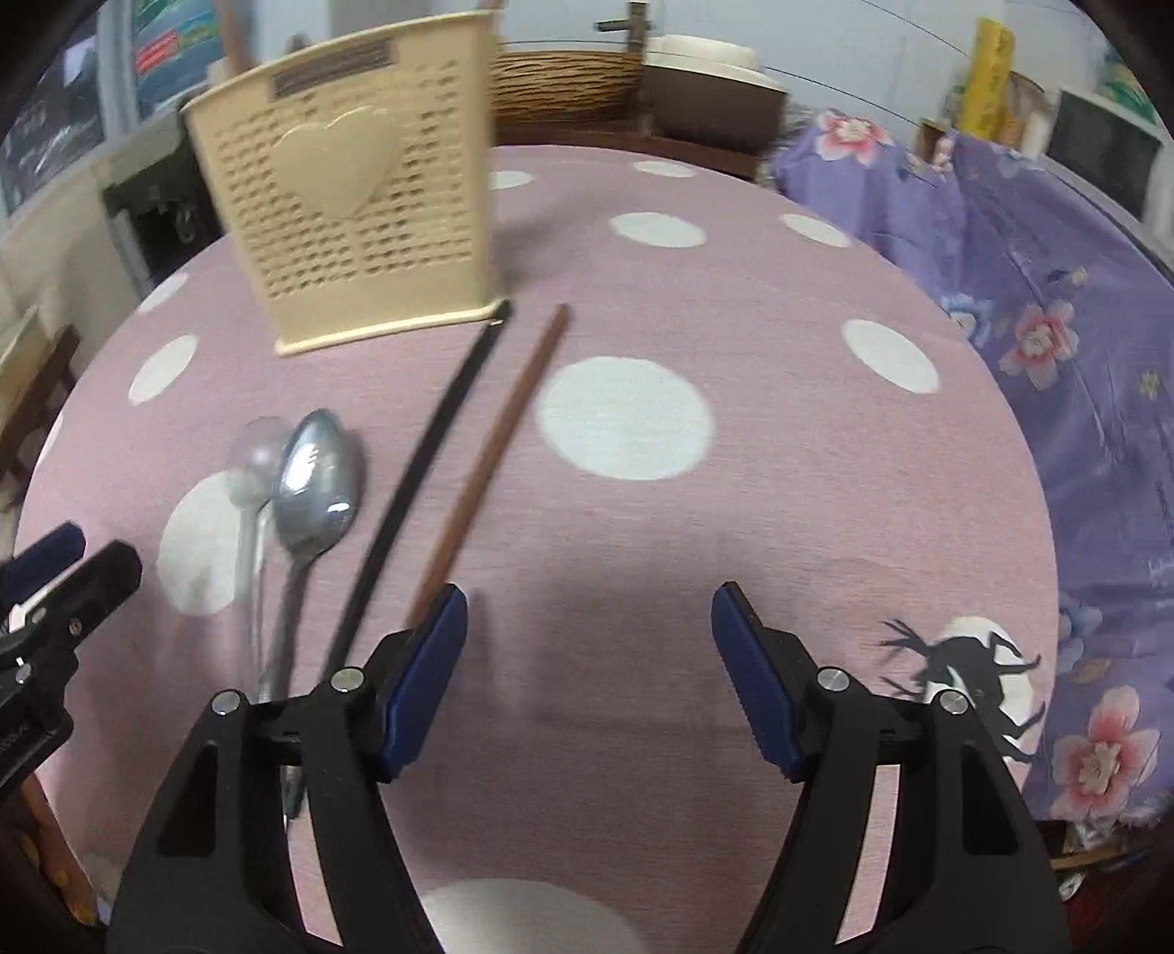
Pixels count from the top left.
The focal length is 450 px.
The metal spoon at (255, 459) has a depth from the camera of 148 mm.
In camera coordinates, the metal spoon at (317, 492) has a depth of 135 mm.
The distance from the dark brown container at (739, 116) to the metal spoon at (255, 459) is 716 mm.
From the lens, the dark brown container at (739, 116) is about 482 mm away.
